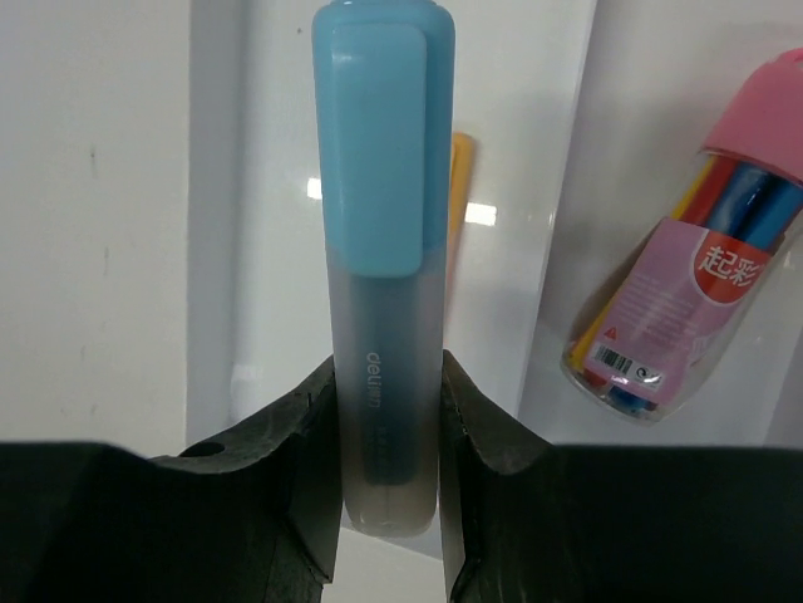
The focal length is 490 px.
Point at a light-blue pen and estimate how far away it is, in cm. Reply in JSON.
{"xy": [383, 53], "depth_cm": 7.2}
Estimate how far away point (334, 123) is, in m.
0.077
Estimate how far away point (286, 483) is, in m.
0.068
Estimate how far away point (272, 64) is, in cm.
23.4
